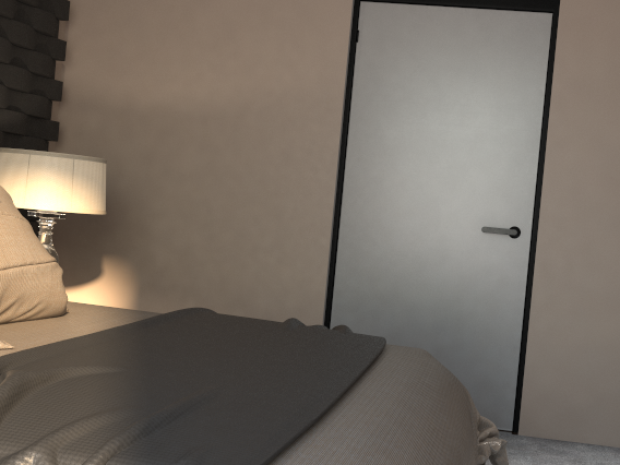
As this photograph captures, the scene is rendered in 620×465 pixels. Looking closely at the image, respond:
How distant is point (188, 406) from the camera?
164 cm

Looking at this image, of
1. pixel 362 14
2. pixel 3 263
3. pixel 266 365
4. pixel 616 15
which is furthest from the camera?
pixel 362 14

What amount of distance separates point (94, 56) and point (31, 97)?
531mm

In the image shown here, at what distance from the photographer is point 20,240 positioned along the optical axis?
96.8 inches

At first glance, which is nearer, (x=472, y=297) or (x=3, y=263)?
(x=3, y=263)

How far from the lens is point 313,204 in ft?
15.6

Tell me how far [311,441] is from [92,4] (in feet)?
12.6

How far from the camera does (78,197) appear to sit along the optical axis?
151 inches

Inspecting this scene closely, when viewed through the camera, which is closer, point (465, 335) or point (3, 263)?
point (3, 263)

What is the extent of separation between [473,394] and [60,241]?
224 cm

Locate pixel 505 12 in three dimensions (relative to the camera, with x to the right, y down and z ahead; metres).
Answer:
(0.95, -1.07, 4.60)

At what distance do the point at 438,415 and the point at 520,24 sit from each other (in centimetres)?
289

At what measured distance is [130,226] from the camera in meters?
4.95

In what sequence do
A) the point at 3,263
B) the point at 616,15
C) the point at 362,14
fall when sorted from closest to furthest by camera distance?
the point at 3,263 < the point at 616,15 < the point at 362,14

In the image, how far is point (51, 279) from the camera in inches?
99.9

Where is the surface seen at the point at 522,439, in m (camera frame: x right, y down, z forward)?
(1.00, 0.97, 4.45)

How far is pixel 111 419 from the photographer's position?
1.56m

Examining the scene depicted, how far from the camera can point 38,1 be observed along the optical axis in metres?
4.60

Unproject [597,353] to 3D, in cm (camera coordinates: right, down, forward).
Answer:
(136, 57, 446)

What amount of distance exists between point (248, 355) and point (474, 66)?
9.29ft

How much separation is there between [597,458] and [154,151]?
260 cm

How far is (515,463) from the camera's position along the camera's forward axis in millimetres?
3978

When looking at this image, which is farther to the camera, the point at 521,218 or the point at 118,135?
the point at 118,135
